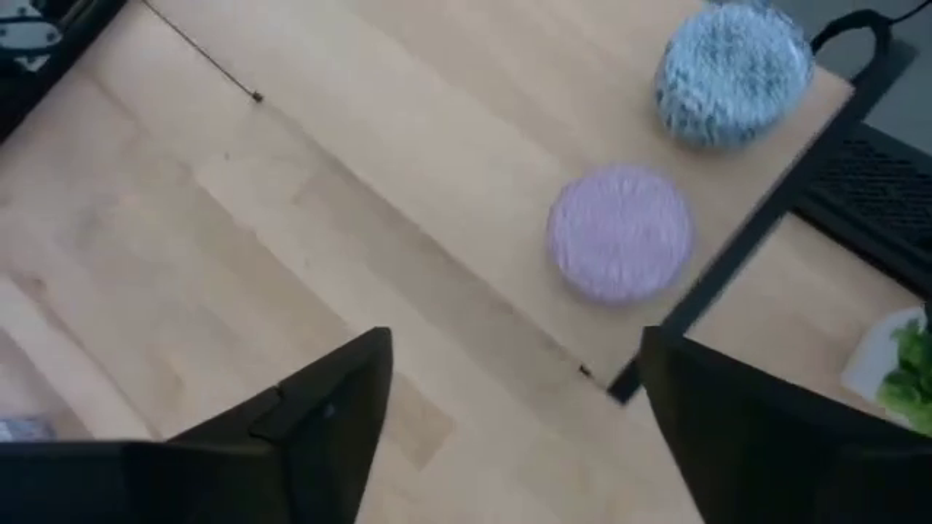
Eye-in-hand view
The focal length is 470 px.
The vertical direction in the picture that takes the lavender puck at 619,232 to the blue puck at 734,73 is up.
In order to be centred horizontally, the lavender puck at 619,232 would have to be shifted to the left.
